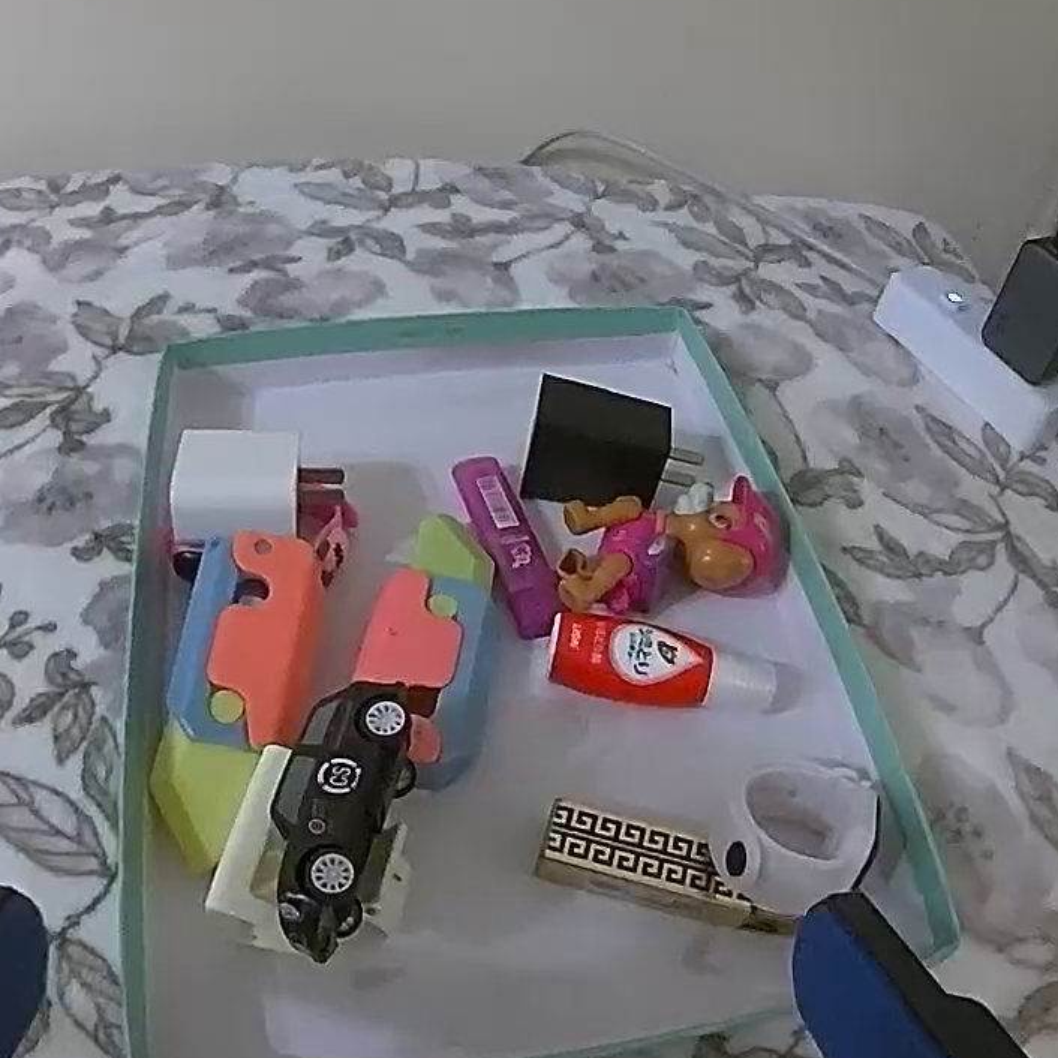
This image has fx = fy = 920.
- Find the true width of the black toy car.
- 29 millimeters
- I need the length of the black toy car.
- 69 millimeters
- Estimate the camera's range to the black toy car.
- 224 millimeters
